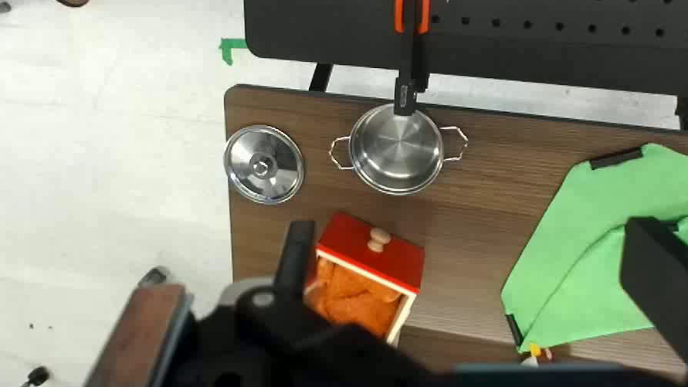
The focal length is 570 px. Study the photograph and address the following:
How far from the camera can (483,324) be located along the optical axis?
68.9 cm

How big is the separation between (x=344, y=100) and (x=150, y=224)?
1.31m

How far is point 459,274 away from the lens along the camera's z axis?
670 mm

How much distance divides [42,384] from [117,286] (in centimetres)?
63.7

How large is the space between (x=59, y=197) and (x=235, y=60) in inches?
30.91

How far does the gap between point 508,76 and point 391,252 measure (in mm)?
234

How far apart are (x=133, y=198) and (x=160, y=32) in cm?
52.9

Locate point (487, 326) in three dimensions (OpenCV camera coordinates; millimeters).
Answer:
(176, 163, 689)

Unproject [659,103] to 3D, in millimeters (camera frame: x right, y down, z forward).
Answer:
(685, -195, 1192)

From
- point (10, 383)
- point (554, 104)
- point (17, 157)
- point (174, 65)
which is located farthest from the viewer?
point (10, 383)

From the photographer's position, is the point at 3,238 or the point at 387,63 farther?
the point at 3,238

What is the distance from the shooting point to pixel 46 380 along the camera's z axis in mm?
2212

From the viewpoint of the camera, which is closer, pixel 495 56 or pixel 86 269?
pixel 495 56

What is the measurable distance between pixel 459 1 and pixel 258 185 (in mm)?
324

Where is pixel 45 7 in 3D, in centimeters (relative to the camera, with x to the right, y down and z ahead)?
(-79.5, -49.9, 155.5)

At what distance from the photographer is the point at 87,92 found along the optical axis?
163.2cm

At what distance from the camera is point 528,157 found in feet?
1.94

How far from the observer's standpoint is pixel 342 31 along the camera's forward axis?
56.1 centimetres

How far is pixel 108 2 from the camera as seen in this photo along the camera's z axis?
1500 mm

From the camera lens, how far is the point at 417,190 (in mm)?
623

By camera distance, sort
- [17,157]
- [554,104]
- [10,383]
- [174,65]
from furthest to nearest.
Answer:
[10,383] > [17,157] > [174,65] > [554,104]

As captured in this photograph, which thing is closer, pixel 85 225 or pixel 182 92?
pixel 182 92

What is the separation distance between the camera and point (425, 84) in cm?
55.6
